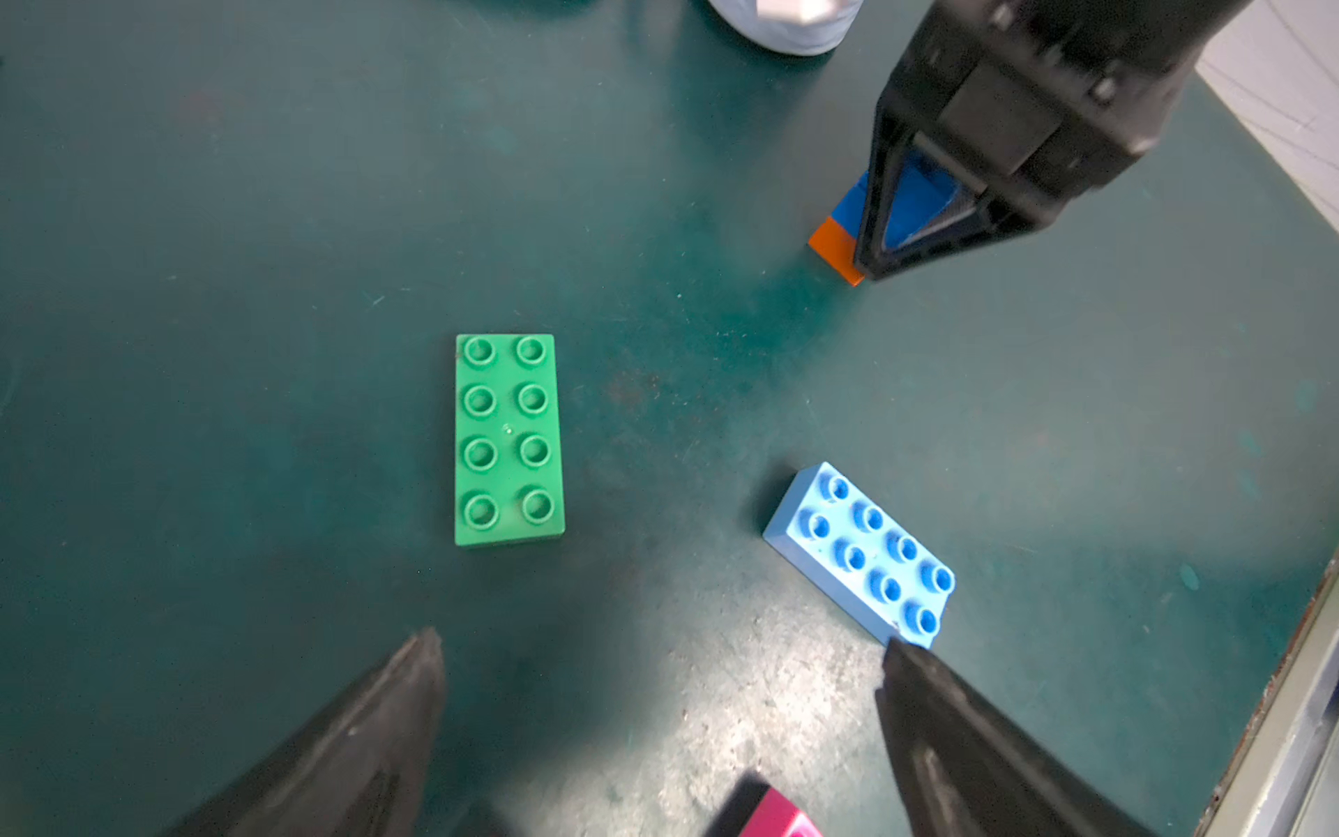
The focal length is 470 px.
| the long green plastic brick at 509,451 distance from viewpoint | 145 mm |
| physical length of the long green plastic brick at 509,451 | 62 mm |
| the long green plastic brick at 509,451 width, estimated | 31 mm |
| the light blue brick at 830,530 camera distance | 161 mm |
